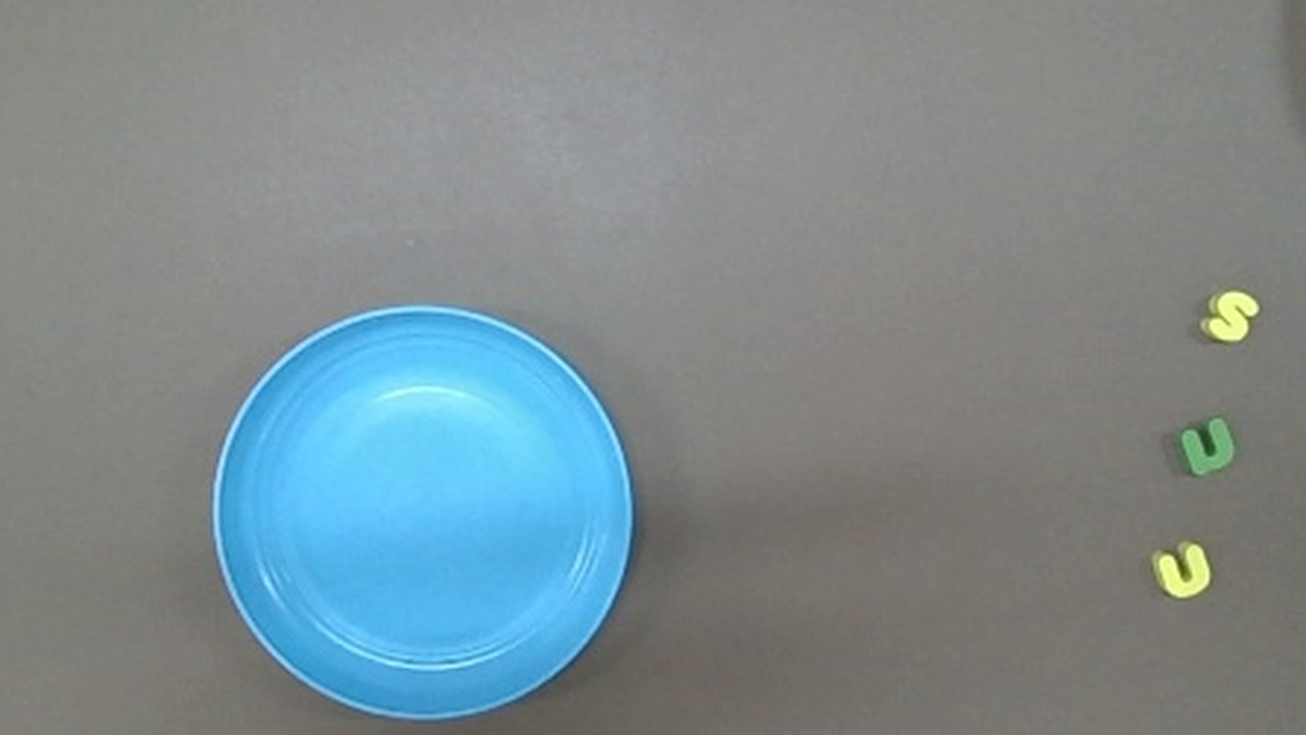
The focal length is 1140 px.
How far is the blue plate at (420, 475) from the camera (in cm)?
53.7
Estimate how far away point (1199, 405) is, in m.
0.557
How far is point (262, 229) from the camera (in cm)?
54.7
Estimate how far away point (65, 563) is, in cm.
55.9
